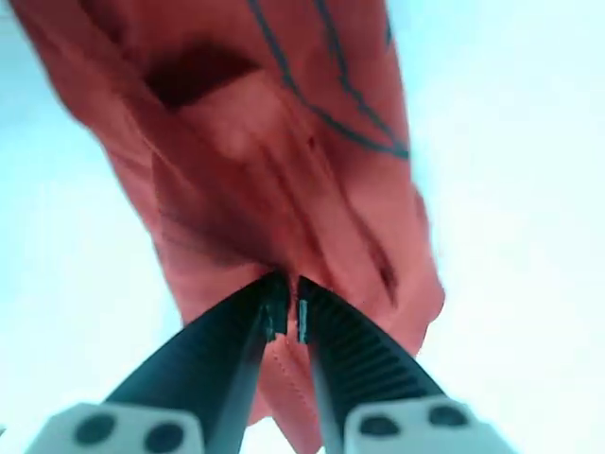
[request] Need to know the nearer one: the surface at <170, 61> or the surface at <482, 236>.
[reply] the surface at <170, 61>
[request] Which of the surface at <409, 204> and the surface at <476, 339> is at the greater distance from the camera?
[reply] the surface at <476, 339>
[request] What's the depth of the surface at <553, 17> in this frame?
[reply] 0.156 meters
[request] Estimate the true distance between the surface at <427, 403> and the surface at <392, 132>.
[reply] 0.095 meters
